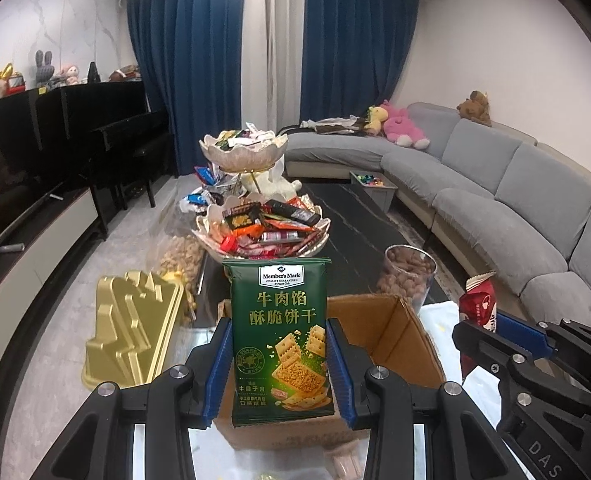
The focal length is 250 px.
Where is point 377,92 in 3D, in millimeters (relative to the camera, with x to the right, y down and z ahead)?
(884, -1580, 2278)

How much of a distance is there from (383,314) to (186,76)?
2.559m

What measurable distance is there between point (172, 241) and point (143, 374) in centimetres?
30.5

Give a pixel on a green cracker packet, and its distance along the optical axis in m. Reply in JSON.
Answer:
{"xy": [280, 331], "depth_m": 0.109}

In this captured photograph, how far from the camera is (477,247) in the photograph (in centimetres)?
88.9

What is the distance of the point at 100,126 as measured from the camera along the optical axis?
1.355 meters

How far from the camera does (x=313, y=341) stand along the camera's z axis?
0.357 ft

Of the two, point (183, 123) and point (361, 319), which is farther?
point (183, 123)

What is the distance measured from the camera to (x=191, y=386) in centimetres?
6.7

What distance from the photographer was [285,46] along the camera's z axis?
76.99 inches

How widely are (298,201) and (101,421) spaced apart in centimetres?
57.9

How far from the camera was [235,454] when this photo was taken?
23.8 cm

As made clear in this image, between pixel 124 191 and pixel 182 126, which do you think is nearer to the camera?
pixel 124 191

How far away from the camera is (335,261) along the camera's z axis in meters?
0.615

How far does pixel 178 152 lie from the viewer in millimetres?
2243

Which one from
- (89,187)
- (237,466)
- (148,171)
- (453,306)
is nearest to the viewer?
(237,466)

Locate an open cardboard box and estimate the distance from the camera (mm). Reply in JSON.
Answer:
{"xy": [397, 343], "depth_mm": 308}

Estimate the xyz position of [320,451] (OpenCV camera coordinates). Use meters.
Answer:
(0.040, 0.279, 0.250)

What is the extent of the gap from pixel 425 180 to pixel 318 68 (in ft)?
5.433

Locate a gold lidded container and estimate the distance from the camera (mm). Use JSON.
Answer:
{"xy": [133, 331], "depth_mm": 247}
